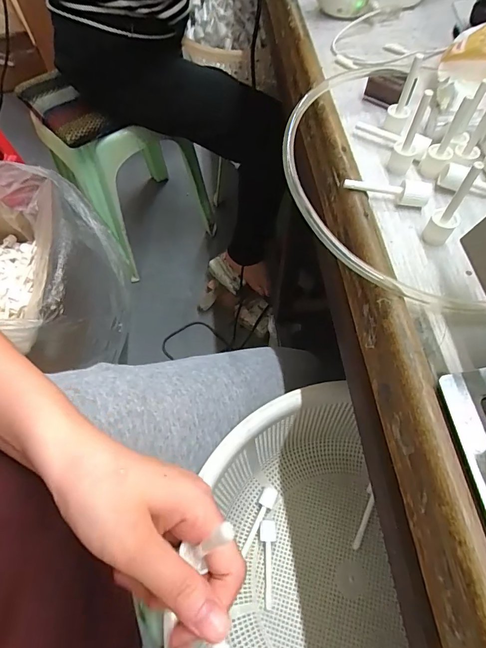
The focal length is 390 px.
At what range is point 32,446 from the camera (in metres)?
0.197

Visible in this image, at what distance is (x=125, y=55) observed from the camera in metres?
0.685

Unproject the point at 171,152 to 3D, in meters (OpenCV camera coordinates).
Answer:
(-0.239, -0.575, 1.292)

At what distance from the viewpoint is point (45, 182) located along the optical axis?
730 mm

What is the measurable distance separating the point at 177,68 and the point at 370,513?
815 mm

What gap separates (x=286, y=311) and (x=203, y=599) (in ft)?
2.255

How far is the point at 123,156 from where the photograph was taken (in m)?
0.838

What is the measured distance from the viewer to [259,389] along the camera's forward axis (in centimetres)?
43.4

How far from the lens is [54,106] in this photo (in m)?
0.798

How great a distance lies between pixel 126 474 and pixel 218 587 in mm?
73

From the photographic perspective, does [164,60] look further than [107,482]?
Yes

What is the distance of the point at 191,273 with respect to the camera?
3.899ft

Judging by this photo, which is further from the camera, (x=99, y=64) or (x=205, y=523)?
(x=99, y=64)

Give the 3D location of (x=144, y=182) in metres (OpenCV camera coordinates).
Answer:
(-0.348, -0.499, 1.364)

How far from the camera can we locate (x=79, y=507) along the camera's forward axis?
0.183m

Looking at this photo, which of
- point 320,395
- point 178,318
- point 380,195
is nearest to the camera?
point 380,195

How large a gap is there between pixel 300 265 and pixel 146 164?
0.677 m

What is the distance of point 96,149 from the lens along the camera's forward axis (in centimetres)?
82.3

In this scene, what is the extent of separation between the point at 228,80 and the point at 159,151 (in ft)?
1.920

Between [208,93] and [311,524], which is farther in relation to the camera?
[208,93]

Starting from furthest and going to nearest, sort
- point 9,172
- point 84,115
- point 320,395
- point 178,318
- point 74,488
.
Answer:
point 178,318
point 84,115
point 9,172
point 320,395
point 74,488

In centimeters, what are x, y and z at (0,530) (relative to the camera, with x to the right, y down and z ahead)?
(-13.1, 11.2, 21.0)

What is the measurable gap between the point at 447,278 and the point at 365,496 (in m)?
0.301
